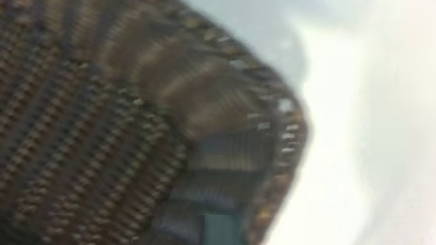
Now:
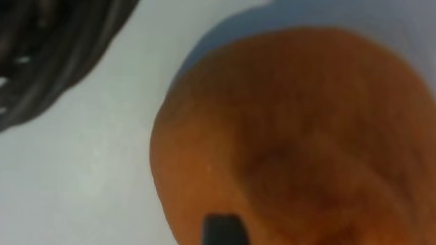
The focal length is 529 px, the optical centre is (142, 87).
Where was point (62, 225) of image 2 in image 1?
out of view
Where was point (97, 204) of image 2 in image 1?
out of view
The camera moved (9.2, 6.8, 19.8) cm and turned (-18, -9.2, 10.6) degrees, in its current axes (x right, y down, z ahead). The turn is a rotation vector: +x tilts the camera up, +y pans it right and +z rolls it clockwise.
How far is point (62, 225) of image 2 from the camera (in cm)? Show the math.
Same point in image 1: out of view, so can't triangulate
Estimated depth ≈ 18.6 cm
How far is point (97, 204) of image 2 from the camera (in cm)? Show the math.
Same point in image 1: out of view, so can't triangulate
Estimated depth ≈ 18.4 cm
